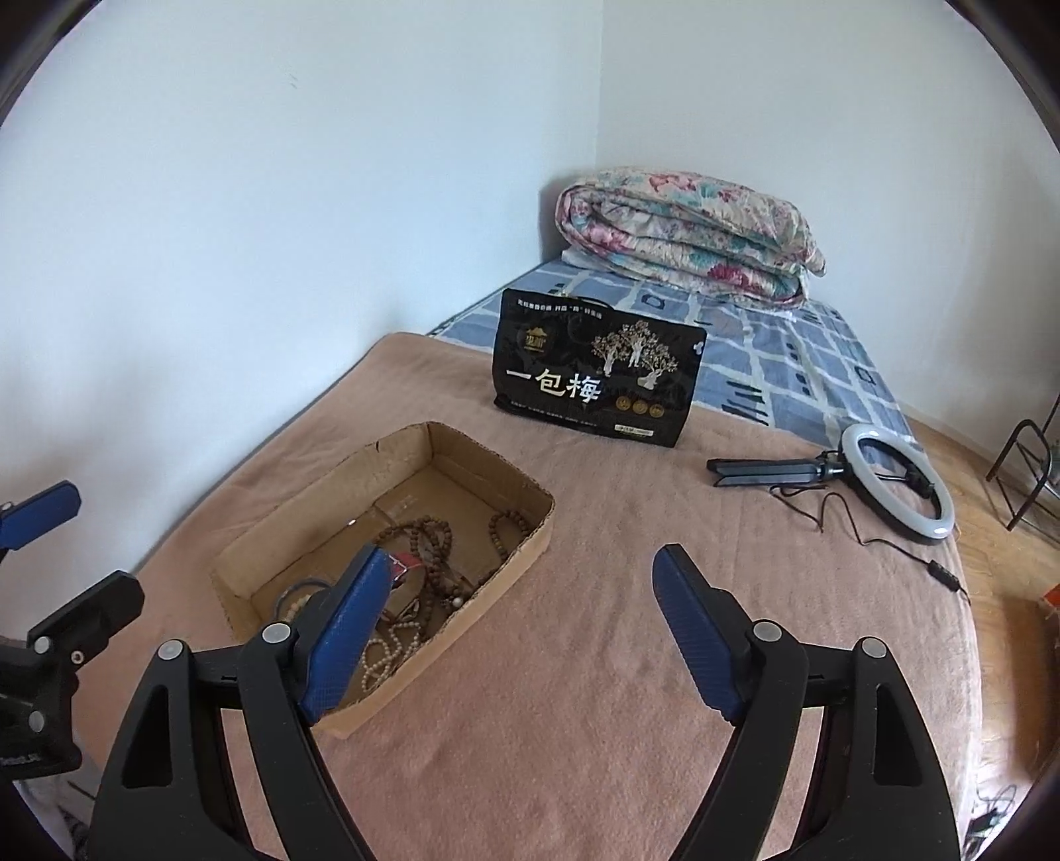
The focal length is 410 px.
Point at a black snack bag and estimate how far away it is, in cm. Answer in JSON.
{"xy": [590, 365], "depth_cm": 45.2}
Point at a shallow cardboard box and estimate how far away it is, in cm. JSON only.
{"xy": [421, 470], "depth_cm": 41.5}
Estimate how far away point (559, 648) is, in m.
0.285
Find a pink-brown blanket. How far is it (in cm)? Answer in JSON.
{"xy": [561, 734], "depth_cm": 23.0}
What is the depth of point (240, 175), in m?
0.289
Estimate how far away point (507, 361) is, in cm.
46.7
